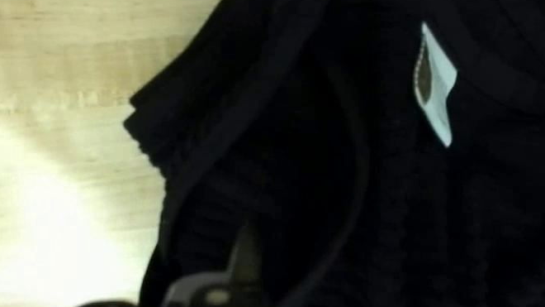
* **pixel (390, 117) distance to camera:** 9.7in
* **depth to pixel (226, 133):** 9.4in
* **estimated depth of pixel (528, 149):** 9.9in
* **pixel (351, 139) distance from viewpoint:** 9.7in
